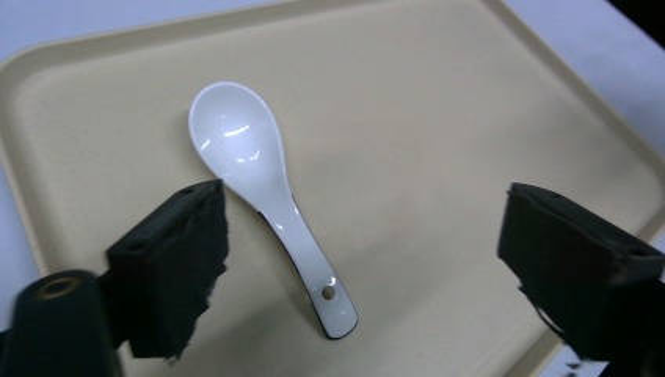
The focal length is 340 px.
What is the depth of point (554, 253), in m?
0.077
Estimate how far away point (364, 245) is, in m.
0.180
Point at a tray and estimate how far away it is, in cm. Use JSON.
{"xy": [430, 109], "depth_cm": 23.9}
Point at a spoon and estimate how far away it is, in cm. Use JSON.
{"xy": [234, 129], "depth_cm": 17.5}
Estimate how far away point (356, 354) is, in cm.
15.5
